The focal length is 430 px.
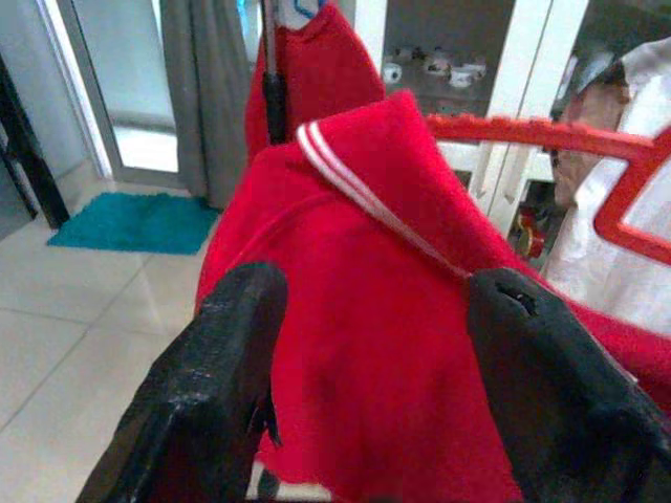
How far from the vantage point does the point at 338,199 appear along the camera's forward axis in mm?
155

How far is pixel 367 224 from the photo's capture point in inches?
6.02

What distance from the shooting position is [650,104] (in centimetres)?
46.7

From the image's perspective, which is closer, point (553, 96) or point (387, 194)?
point (387, 194)

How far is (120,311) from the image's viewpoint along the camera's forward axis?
108.8 cm

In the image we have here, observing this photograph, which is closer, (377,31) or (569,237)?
(569,237)

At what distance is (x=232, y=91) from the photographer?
116.6 cm

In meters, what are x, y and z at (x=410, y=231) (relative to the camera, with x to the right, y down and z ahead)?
(0.023, -0.006, 0.140)

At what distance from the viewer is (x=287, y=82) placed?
0.487 meters

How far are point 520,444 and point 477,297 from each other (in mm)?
29

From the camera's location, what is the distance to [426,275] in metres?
0.144

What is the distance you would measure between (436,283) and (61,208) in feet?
4.922

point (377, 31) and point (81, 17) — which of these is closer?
point (377, 31)

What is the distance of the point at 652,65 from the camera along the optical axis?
0.466m

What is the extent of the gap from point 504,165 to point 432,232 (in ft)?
2.877

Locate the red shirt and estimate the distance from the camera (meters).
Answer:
(355, 271), 0.157 meters

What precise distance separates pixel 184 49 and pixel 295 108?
77.7 centimetres

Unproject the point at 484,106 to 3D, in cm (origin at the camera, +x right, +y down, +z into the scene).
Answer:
(29.9, -30.0, 88.6)
